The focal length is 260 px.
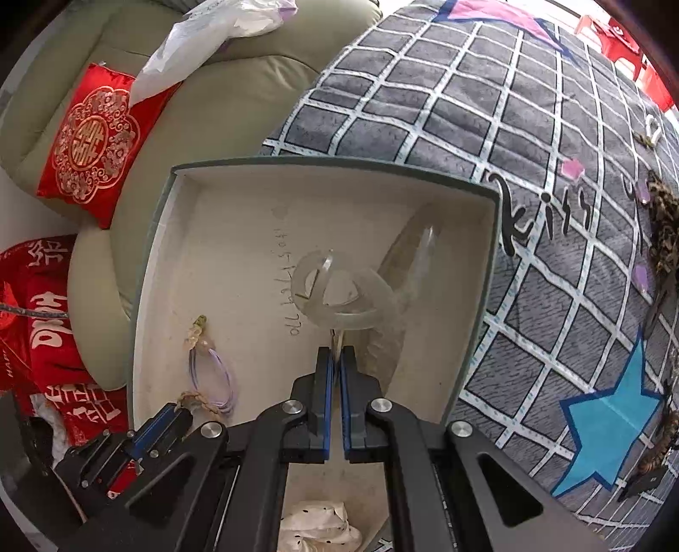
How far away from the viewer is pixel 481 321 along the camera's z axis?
0.085m

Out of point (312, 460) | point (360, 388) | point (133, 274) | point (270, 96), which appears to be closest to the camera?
point (312, 460)

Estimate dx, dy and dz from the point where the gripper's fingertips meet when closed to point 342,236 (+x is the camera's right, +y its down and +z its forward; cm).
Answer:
(0.4, -6.4, 0.5)

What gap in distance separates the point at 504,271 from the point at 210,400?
0.649ft

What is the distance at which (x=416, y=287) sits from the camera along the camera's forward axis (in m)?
0.120

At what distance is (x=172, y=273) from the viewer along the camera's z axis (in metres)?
0.176

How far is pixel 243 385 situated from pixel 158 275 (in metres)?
0.106

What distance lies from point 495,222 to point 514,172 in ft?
0.198

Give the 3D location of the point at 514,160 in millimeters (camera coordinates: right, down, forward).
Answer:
(105, -75, 110)

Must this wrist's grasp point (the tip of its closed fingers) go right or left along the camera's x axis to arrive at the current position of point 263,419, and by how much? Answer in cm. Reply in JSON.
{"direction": "left", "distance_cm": 2.3}

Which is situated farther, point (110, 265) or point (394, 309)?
point (110, 265)

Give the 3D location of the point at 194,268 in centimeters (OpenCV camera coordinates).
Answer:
(-10.0, -1.5, 16.9)

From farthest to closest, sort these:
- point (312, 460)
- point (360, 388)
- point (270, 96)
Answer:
point (270, 96) → point (360, 388) → point (312, 460)

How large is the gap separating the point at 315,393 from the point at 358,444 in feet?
0.085

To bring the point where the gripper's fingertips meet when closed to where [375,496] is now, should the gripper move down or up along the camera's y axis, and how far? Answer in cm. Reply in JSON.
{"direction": "down", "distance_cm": 8.3}

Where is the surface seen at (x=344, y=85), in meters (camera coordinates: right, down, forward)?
(0.008, -0.145, 0.144)

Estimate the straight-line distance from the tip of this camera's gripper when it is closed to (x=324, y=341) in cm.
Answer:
1.2

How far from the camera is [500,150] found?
0.369 feet

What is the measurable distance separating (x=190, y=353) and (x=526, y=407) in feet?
0.712

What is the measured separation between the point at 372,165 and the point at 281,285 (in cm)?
8.0

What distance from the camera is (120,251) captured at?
391 millimetres

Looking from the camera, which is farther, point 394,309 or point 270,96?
point 270,96

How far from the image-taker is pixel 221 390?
15.4 cm

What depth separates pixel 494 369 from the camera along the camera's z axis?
0.109 meters

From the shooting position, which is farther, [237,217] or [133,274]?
[133,274]

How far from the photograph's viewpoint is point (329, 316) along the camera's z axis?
11.2cm

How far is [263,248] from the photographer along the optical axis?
0.150 m
